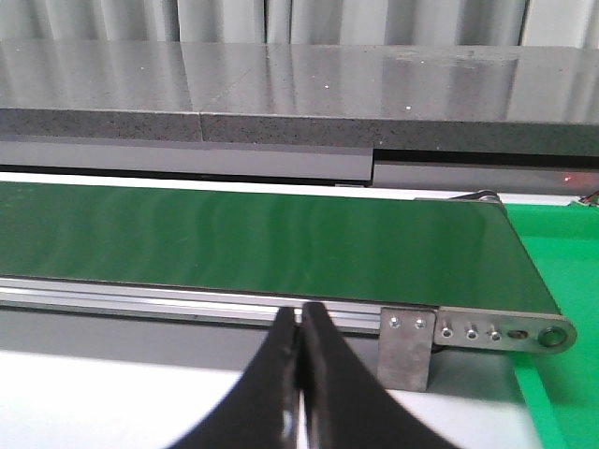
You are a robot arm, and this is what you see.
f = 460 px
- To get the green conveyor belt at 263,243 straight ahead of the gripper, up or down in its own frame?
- down
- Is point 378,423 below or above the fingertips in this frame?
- below
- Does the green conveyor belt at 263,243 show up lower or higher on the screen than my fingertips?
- higher
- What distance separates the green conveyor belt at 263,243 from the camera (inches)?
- 14.1 inches
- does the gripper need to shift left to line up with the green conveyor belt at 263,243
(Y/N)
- Y
